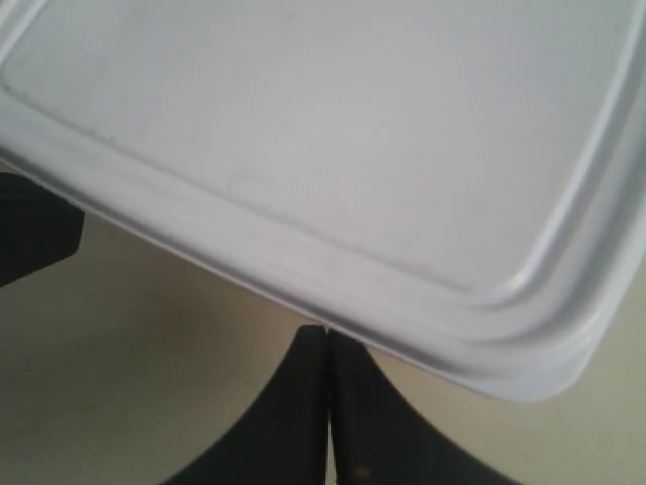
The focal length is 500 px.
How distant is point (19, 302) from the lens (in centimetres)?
19.8

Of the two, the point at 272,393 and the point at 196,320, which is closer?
the point at 272,393

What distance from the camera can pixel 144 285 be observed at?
18.9 cm

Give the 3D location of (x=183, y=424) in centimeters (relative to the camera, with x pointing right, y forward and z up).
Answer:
(-4.6, 16.7, -6.7)

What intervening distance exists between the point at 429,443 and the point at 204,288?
129mm

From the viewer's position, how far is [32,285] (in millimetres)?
200

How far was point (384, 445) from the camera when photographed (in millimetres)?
69

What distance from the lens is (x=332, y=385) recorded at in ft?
0.318

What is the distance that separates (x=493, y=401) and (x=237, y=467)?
0.110 metres

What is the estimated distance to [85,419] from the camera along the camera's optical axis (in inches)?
6.88

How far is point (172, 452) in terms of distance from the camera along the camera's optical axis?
16.5 cm

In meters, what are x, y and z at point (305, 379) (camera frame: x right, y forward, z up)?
(-0.003, 0.090, -0.028)

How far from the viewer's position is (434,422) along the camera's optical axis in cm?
15.3

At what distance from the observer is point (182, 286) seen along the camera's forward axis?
0.186 metres

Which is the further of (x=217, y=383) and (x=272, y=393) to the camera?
(x=217, y=383)

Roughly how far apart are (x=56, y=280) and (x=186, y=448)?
0.282ft

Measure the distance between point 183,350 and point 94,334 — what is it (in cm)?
3.7

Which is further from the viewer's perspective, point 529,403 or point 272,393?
point 529,403

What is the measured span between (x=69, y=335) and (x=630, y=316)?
19.2 centimetres

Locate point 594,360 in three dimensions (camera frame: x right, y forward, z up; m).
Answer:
(0.082, 0.151, -0.041)

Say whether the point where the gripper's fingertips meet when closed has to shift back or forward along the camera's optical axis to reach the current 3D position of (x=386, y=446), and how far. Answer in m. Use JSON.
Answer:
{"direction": "back", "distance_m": 0.051}

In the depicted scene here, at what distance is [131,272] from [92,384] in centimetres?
4.2

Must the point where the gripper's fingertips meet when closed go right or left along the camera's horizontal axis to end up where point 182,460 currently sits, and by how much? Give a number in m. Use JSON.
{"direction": "left", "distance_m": 0.047}

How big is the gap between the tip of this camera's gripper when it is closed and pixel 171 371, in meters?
0.079

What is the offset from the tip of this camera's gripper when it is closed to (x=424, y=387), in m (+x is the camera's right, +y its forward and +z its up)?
(0.031, 0.037, -0.018)
